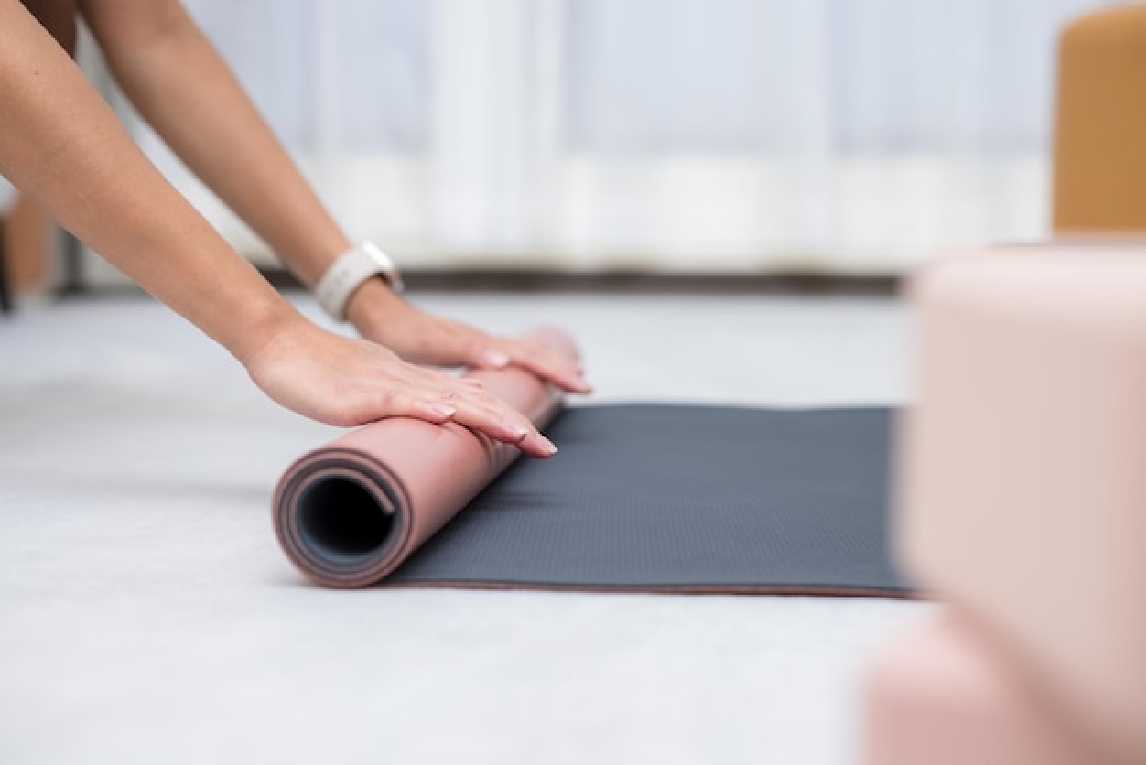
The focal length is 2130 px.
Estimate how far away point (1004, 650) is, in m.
0.74
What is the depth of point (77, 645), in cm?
102.8
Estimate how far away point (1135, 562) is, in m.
0.69
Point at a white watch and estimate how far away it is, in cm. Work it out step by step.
Pixel: (354, 277)
Opposite edges: (319, 301), (387, 255)
Span in pixels = √((387 − 319)² + (301 − 255)²) = 82 px
Physical span ≈ 6.0 cm
Depth = focal length × physical span / span in pixels = 2130 × 6.0 / 82 = 155.9 cm
